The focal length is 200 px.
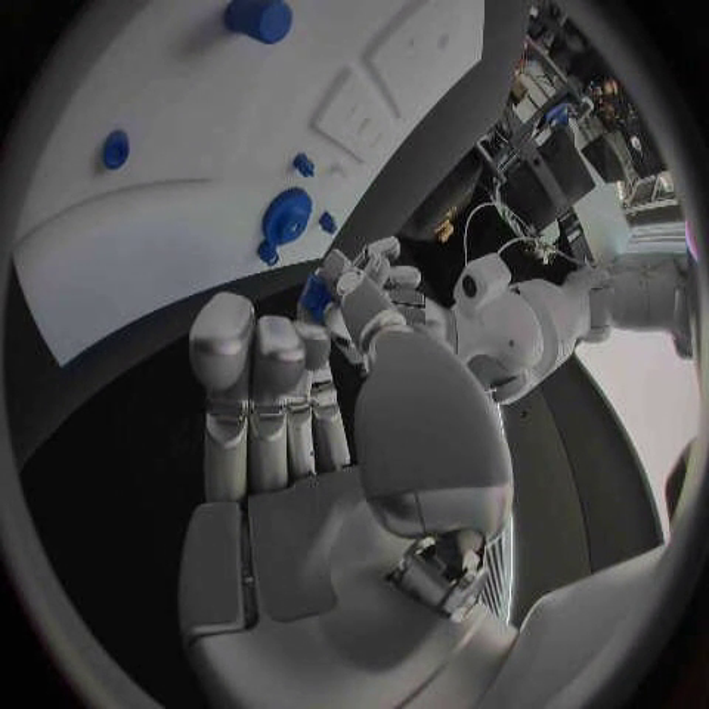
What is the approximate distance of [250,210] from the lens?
0.502 feet

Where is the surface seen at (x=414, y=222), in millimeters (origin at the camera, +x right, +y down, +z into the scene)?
(453, -731, 1223)

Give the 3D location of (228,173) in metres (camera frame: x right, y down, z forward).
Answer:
(-0.088, -0.106, 0.107)

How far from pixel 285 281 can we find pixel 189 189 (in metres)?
0.246

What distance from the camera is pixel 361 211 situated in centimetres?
33.4

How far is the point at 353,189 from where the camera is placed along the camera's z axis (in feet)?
0.818

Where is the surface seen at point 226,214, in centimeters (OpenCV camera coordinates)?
(-10.4, -9.5, 13.6)

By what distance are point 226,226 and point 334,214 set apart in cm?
16.8

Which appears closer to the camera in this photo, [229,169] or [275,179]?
[229,169]

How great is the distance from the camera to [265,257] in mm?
206

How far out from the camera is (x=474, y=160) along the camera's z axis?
842 millimetres

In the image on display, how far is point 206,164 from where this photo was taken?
8.7 centimetres

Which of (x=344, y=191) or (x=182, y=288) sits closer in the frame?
(x=182, y=288)

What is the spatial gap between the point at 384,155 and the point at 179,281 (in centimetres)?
27.8

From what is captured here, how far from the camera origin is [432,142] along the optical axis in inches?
10.39

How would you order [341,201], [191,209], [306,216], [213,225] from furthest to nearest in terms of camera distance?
[341,201], [306,216], [213,225], [191,209]

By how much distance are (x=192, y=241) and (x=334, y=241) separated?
0.897ft

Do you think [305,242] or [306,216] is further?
[305,242]

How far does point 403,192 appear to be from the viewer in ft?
1.271

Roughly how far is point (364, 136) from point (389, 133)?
0.163 ft

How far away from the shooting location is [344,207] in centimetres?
27.2

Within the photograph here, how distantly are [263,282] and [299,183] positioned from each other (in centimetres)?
14.5

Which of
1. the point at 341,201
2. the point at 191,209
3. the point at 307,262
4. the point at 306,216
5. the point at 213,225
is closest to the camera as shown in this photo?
the point at 191,209
